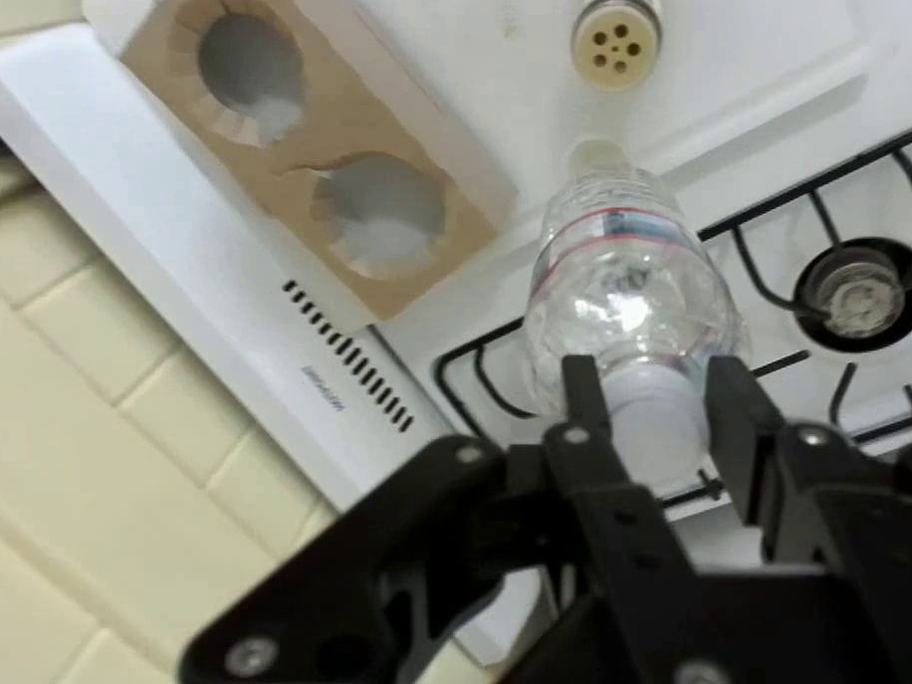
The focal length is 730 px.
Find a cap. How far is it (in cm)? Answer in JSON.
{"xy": [650, 391], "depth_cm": 16.8}
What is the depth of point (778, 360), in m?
0.59
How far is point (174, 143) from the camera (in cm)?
53.3
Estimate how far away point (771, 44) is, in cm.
43.6
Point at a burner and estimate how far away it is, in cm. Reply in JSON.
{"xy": [849, 287], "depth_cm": 54.6}
